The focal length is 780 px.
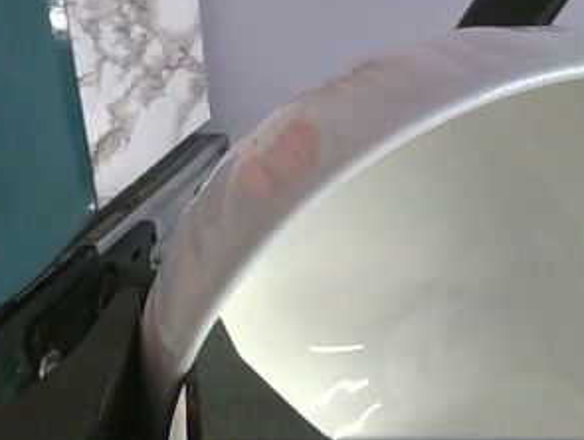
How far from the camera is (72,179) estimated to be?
17.53 inches

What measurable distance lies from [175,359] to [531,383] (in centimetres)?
10.3

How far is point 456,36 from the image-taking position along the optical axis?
0.125 metres

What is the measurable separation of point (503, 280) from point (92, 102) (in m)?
0.431

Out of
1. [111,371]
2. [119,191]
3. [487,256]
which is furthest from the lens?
[119,191]

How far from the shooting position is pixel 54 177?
1.409 feet

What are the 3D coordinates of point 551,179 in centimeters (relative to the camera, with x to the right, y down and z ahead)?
(5.1, -0.8, 15.9)

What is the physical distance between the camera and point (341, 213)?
157 millimetres

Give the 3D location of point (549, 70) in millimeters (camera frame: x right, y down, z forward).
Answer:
(33, -19, 105)

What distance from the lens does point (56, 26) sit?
1.388 feet

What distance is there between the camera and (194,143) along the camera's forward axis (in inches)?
30.50

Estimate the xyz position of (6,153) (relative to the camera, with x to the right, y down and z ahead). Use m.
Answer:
(-0.148, -0.034, 0.388)

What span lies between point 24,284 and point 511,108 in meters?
0.317

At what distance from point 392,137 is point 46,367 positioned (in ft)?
1.421

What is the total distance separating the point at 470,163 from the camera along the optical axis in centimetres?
15.6

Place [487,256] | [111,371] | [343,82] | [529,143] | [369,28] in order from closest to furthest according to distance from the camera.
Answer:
1. [111,371]
2. [343,82]
3. [529,143]
4. [487,256]
5. [369,28]

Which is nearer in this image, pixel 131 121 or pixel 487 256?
pixel 487 256

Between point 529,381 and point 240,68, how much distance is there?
0.656 metres

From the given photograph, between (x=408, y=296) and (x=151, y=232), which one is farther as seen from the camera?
(x=151, y=232)

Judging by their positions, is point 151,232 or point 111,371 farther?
point 151,232

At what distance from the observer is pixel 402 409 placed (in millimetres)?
179

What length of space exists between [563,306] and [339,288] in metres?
0.049

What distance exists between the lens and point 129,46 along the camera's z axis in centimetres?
60.7
